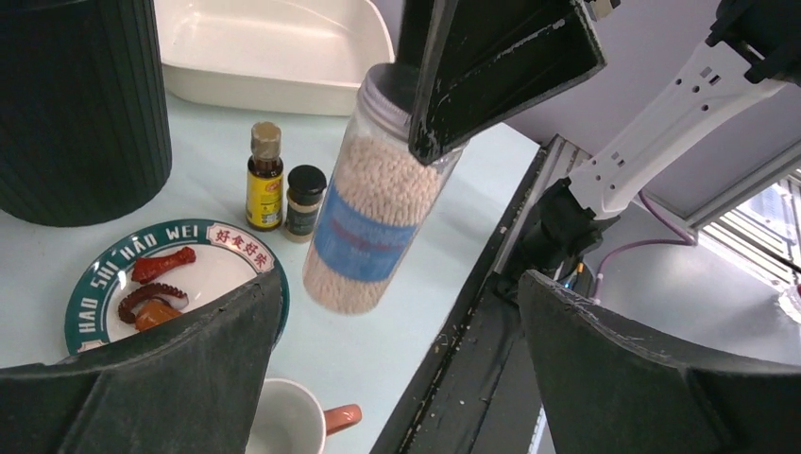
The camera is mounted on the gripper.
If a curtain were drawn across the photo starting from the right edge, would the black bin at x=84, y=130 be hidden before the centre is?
No.
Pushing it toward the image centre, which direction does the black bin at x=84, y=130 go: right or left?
Right.
